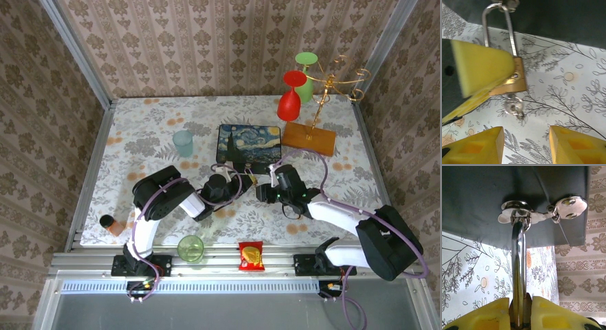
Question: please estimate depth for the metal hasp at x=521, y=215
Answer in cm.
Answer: roughly 7.0 cm

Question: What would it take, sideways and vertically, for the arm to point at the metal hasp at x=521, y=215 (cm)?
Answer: left by 0.1 cm, up by 5.3 cm

